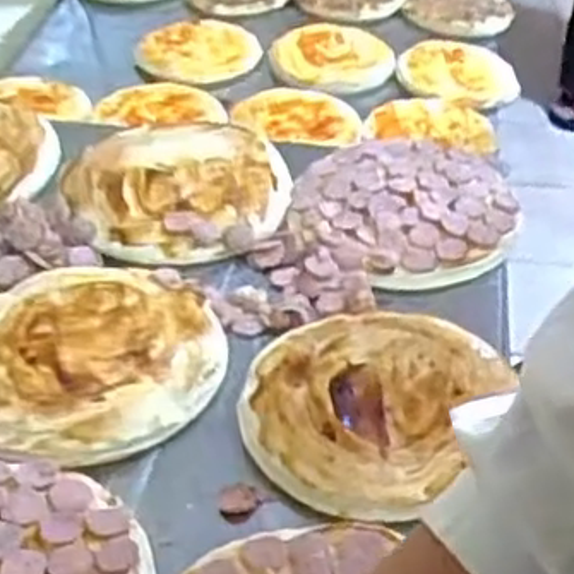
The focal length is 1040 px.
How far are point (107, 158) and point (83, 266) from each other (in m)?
0.148

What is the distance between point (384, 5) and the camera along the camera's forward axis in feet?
4.959

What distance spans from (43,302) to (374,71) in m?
0.649

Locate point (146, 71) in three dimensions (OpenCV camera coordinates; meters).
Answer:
(-0.175, -0.270, 1.344)

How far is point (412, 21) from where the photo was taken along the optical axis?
1.499 metres

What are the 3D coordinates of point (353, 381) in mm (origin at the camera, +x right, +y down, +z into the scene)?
(48, 68, 749)

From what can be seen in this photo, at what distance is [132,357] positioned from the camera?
30.18 inches

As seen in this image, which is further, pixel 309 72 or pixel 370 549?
pixel 309 72

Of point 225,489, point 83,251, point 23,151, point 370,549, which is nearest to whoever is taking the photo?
point 370,549

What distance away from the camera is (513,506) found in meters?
0.404

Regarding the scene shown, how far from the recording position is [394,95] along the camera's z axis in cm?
130.1

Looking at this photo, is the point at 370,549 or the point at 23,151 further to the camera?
the point at 23,151

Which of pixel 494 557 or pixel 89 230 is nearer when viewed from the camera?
pixel 494 557

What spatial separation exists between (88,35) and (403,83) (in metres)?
0.480

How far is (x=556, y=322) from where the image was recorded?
427mm

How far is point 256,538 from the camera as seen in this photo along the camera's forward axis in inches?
24.98

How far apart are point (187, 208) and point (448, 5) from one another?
73.0 cm

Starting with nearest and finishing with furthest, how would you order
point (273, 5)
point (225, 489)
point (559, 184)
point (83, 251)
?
point (225, 489) → point (83, 251) → point (273, 5) → point (559, 184)

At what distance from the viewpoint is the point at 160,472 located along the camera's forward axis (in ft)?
2.280

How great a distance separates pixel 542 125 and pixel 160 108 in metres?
1.815

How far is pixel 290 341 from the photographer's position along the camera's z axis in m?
0.784

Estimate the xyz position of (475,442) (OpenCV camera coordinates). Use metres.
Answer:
(0.076, 0.063, 0.413)

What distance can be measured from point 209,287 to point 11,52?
0.627 meters
